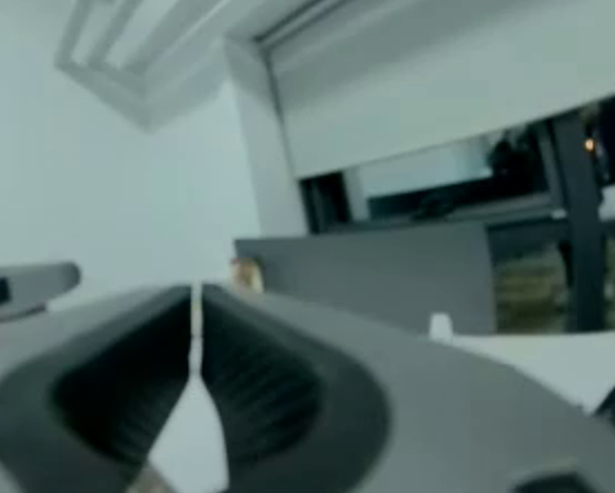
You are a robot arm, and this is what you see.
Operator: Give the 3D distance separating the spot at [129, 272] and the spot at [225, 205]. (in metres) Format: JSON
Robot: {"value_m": 0.692}
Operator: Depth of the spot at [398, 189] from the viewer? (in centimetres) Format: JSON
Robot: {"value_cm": 127.3}
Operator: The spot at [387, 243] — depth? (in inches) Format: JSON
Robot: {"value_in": 32.5}
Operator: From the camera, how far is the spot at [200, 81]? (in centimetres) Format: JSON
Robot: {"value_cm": 125.3}
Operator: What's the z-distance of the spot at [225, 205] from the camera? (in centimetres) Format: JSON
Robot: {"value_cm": 133.1}
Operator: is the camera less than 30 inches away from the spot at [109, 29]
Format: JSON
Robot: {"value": false}
